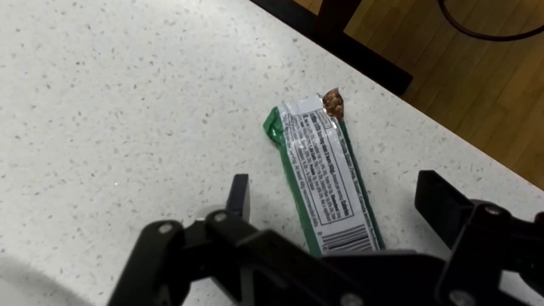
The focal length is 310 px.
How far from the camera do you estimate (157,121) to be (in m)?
0.20

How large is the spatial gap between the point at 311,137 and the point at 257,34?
0.248 ft

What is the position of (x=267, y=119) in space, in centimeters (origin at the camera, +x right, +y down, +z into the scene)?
(-0.5, -1.8, 18.9)

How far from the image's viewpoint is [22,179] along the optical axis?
197mm

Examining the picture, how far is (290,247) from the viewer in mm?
88

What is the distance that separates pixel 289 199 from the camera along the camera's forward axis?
19.6cm

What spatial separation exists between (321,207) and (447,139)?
0.306ft

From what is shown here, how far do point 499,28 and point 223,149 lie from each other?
1.22 meters

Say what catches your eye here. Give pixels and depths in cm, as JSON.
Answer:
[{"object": "speckled counter", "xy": [128, 106], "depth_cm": 19.5}]

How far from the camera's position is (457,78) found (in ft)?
3.43

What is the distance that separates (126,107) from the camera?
7.68 inches

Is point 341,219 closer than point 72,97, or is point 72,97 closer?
point 341,219

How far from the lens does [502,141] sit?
3.447 ft

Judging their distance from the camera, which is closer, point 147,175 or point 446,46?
point 147,175

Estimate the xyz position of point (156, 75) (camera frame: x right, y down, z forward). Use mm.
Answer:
(-74, -46, 194)

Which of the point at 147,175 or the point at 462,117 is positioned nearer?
the point at 147,175

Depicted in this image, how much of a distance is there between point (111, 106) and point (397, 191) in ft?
0.61

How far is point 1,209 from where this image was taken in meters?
0.20
